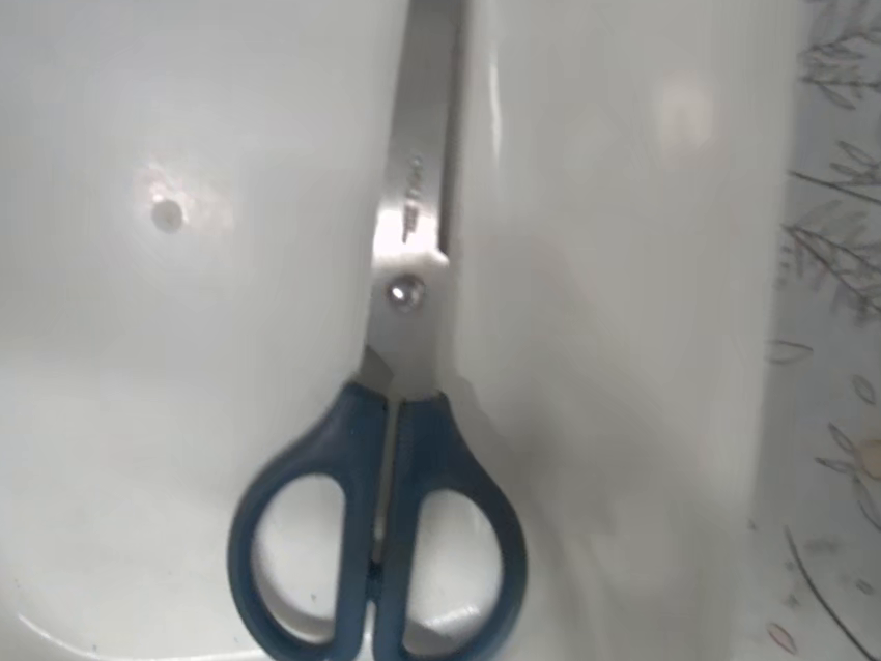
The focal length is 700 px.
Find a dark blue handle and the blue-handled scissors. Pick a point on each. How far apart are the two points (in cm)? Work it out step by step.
Dark blue handle: at (340, 451), depth ≈ 14.6 cm
Blue-handled scissors: at (409, 463), depth ≈ 14.9 cm
Gap in the image plane ≈ 1.5 cm
Depth gap = 14.9 - 14.6 = 0.3 cm
Straight-line distance = sqrt(gap in the image plane^2 + depth gap^2) = sqrt(1.5^2 + 0.3^2) = 1.5 cm
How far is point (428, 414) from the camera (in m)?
0.148
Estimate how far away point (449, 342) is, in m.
0.148
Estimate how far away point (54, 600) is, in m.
0.162
